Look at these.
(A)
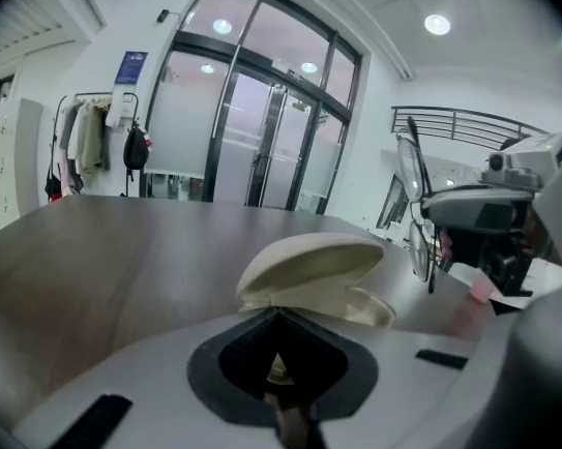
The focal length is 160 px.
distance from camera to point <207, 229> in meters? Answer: around 0.30m
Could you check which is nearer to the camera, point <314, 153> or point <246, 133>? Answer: point <246, 133>
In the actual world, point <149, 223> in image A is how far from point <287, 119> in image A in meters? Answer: around 2.65m
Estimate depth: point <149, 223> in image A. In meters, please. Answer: around 0.25m
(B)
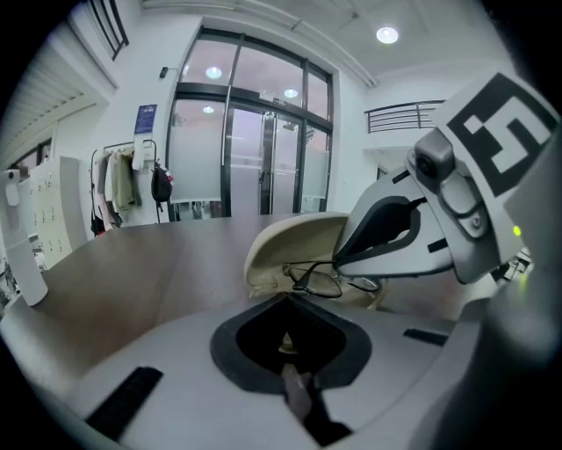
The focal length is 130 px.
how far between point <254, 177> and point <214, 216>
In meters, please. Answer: around 1.00m
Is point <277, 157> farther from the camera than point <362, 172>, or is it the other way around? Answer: point <362, 172>
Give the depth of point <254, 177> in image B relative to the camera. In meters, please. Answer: around 2.28m
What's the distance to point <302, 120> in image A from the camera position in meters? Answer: around 2.37m
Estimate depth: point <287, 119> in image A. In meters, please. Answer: around 2.26m
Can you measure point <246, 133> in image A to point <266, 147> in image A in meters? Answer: around 0.39m
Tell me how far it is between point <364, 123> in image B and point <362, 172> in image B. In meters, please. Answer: around 1.45m
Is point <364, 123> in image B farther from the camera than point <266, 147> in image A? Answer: yes
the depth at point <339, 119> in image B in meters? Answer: around 2.47m
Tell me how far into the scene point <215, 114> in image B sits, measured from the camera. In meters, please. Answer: around 1.65m
